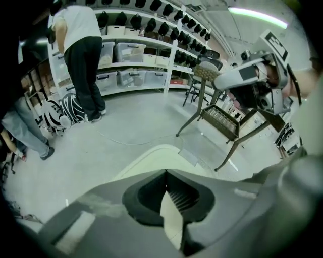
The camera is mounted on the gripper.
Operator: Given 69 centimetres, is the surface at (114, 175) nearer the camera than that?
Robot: Yes
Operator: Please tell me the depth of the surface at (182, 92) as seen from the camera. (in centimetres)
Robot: 197.5 centimetres
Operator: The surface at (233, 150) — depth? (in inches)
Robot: 18.0 inches
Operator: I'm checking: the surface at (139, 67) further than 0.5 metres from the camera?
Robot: Yes
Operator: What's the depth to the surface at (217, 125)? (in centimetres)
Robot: 55.4 centimetres
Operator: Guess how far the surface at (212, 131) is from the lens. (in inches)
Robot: 40.7 inches
